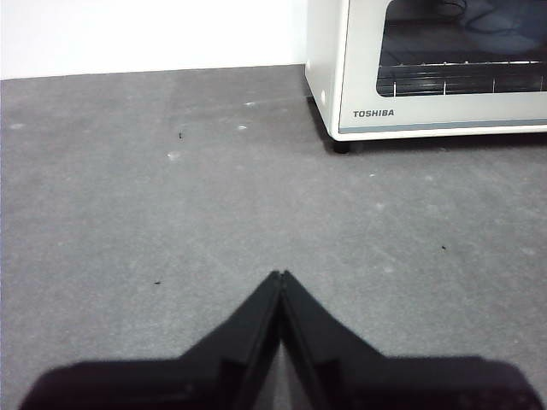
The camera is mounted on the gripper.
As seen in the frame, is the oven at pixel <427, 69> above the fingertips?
Yes.

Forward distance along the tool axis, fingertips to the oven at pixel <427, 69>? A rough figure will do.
About 11 inches along the axis.

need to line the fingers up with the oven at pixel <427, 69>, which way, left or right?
Easy: right.

